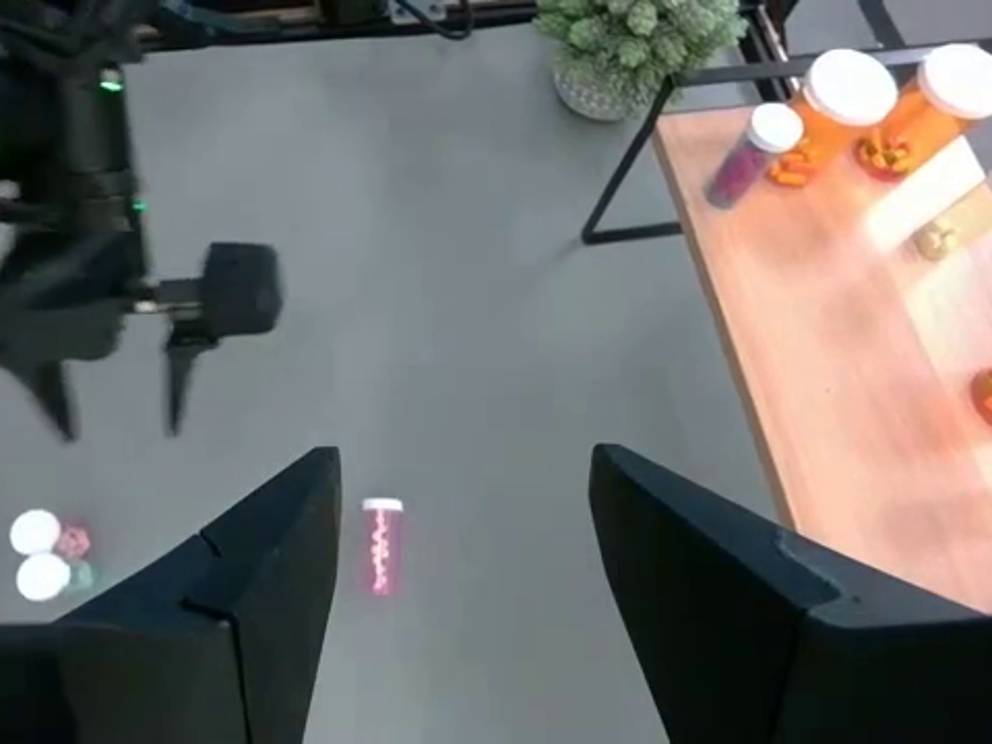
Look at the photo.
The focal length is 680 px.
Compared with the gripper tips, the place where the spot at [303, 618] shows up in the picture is lower.
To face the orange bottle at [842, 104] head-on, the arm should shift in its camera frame up.
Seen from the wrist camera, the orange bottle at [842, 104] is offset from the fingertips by 20.7 centimetres to the right.
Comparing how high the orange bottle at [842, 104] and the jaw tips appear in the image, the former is higher.
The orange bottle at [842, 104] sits 34.0 centimetres from the camera.
